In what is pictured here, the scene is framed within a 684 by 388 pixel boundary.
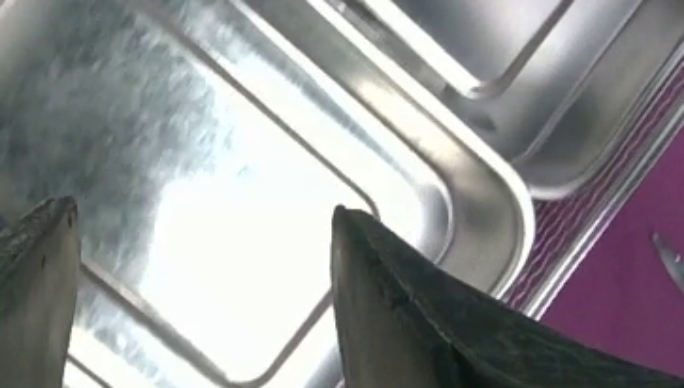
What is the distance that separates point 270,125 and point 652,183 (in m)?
0.177

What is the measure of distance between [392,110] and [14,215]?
0.149 meters

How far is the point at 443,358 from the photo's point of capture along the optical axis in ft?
0.262

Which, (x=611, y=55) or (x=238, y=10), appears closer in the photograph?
(x=238, y=10)

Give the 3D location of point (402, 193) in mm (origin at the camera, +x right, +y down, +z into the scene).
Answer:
(23, -1, 338)

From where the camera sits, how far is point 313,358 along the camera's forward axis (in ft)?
1.082

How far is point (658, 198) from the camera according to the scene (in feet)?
1.263

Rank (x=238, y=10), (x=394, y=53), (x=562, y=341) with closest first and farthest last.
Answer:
(x=562, y=341) < (x=238, y=10) < (x=394, y=53)

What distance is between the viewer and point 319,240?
327 mm

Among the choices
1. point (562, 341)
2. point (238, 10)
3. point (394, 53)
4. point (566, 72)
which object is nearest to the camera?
point (562, 341)

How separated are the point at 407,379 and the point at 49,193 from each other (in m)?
0.231

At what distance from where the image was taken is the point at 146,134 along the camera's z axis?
0.301 m

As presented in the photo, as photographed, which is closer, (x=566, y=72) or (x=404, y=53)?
(x=404, y=53)

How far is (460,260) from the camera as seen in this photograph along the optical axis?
1.090 ft

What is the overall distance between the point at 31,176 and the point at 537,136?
209 mm

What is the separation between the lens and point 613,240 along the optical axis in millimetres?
378

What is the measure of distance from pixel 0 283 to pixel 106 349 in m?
0.219

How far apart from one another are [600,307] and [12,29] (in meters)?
0.272

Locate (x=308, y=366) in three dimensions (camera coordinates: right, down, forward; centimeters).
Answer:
(-1.5, 6.7, 32.9)

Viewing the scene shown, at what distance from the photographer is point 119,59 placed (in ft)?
0.971

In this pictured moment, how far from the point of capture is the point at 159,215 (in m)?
0.305

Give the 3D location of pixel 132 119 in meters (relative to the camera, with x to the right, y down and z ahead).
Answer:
(-0.079, -0.028, 0.299)
